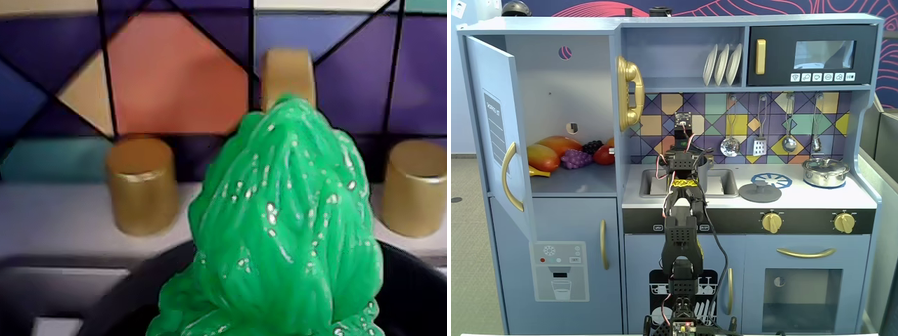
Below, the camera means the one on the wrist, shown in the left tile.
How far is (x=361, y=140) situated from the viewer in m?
0.273

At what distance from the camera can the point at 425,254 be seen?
24.2cm

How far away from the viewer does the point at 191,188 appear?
282 mm

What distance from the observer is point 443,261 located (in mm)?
235
